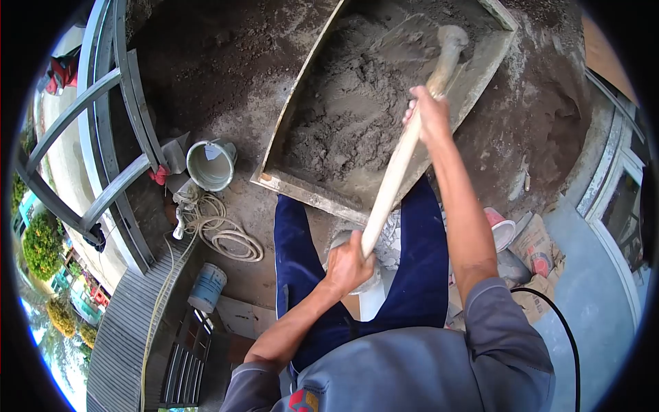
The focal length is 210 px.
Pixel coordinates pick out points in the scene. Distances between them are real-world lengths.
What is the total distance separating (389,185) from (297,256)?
40.5 cm

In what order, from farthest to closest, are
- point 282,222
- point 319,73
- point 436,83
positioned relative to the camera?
point 282,222 > point 319,73 > point 436,83

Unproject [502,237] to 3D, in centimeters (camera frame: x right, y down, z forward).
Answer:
(105.0, 14.6, 101.2)

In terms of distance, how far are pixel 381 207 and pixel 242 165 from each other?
0.812 metres

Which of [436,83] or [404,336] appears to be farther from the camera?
[436,83]

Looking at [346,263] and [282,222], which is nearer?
[346,263]

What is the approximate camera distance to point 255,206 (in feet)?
3.664

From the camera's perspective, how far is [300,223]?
2.766ft

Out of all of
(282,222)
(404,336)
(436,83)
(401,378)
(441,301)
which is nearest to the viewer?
(401,378)

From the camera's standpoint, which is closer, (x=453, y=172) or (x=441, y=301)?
(x=453, y=172)

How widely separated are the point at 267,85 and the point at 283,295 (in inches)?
31.42

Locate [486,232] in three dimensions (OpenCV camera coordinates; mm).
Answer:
(269, 33, 304)

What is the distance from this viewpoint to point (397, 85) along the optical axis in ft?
1.913

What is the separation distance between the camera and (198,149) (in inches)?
31.22

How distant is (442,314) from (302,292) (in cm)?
38.4

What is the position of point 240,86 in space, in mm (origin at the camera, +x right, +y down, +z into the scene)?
(-404, -544, 708)

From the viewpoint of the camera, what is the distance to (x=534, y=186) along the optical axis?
896mm

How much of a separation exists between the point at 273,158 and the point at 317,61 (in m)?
0.400

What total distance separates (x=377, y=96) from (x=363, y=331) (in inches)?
26.58

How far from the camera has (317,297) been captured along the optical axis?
0.402m

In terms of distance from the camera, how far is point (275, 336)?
0.361 metres

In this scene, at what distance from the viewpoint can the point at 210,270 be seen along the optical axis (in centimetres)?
149.9

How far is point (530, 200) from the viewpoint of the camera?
0.955 m
